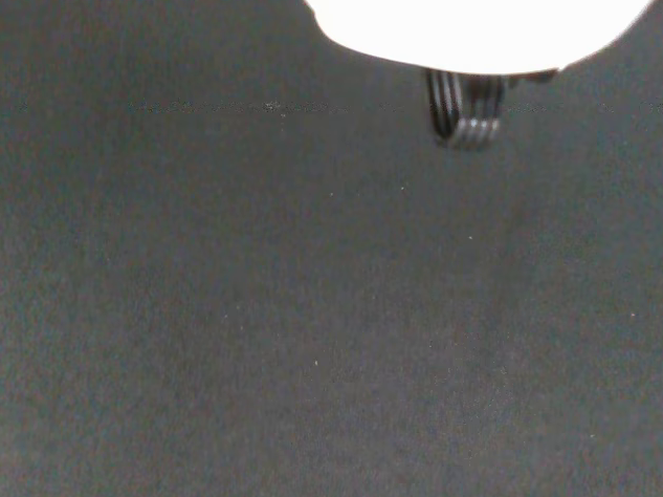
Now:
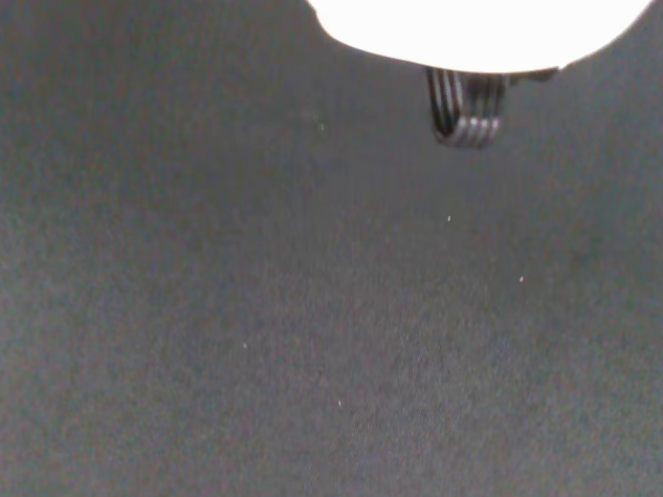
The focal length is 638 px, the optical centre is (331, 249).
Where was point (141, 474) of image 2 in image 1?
[133, 446]
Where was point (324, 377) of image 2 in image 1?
[299, 345]
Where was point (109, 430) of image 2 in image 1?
[101, 406]
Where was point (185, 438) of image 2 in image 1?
[173, 410]
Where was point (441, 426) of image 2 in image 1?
[407, 382]
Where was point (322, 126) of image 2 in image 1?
[285, 116]
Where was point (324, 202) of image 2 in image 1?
[290, 185]
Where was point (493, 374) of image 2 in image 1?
[451, 332]
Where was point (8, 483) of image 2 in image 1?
[6, 464]
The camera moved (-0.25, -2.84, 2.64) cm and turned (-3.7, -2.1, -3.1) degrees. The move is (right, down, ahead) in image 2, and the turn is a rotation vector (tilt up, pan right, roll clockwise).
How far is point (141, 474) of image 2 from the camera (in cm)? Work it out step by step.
Same point in image 1: (133, 446)
Lens distortion: small
With the camera's turn undone = (133, 446) rotated by (3.7, 2.1, 3.1) degrees = (153, 390)
Shift in y = 390 - 474 = -84 px
Pixels from centre = 390 - 249 = 141 px
Depth = (focal length * move down - pixels from centre * move ahead) / shift = (638 * (-2.84) - 141 * 2.64) / (-84) = (-1811.92 - 372.24) / (-84) = -2184.16 / (-84) = 26.0 cm
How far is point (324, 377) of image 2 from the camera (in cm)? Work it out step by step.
Same point in image 1: (299, 345)
Lens distortion: small
With the camera's turn undone = (299, 345) rotated by (3.7, 2.1, 3.1) degrees = (319, 302)
Shift in y = 302 - 377 = -75 px
Pixels from centre = 302 - 249 = 53 px
Depth = (focal length * move down - pixels from centre * move ahead) / shift = (638 * (-2.84) - 53 * 2.64) / (-75) = (-1811.92 - 139.92) / (-75) = -1951.84 / (-75) = 26.0 cm
